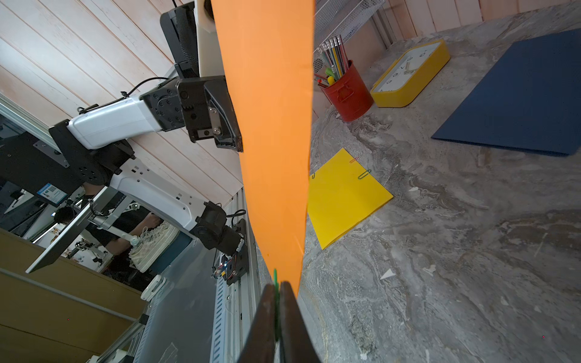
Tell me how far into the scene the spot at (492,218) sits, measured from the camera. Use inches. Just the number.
9.2
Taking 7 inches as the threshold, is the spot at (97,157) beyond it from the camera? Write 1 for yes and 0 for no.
1
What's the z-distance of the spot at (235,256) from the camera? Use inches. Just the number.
21.2
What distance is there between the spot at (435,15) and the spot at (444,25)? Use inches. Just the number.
1.4
